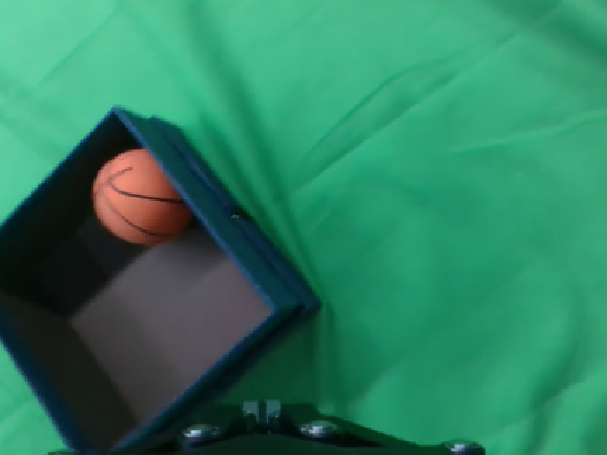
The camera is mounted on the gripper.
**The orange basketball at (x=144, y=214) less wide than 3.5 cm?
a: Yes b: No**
b

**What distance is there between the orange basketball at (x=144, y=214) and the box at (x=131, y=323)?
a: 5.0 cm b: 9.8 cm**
b

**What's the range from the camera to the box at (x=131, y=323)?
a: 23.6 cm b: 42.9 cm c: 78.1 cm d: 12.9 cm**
b

